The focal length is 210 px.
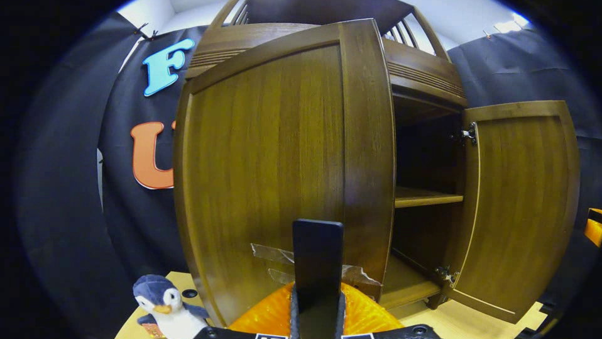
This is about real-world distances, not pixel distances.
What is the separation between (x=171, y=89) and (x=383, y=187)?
0.88 metres

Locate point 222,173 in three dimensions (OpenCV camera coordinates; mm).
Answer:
(-86, 4, 208)

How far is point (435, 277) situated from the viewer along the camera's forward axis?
364 mm

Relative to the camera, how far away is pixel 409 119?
44.8 cm

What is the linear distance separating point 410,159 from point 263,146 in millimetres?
487

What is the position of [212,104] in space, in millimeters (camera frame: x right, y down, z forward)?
(-108, -92, 216)

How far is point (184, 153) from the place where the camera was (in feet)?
0.74

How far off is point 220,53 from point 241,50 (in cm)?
3.3

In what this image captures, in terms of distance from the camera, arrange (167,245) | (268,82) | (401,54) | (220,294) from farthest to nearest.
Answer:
(167,245) → (401,54) → (220,294) → (268,82)

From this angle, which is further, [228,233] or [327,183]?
[228,233]

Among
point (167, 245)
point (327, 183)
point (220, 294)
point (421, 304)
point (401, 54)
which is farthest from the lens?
point (167, 245)

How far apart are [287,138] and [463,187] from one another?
0.38m

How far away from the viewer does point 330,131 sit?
0.508ft

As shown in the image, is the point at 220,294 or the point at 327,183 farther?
the point at 220,294

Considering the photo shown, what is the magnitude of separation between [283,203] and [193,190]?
131mm

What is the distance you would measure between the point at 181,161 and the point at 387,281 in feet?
1.82

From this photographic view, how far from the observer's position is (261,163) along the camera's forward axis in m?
0.18

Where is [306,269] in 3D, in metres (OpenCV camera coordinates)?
(0.002, 0.064, 0.102)

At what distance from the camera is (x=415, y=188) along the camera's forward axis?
1.535ft

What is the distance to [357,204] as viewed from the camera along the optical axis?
140 millimetres

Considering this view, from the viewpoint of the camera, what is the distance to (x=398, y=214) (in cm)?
60.0

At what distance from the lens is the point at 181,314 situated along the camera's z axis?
23.2 cm

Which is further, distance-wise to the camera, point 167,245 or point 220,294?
point 167,245
